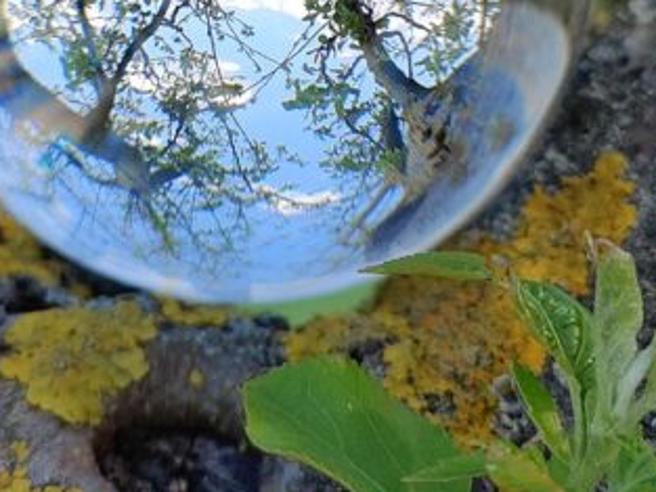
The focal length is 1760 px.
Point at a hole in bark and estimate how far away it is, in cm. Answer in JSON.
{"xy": [179, 467], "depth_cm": 21.3}
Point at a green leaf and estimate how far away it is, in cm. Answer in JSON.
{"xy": [365, 442], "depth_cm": 17.8}
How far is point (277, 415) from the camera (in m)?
0.175
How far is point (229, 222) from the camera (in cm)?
20.4
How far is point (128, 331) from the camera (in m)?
0.223
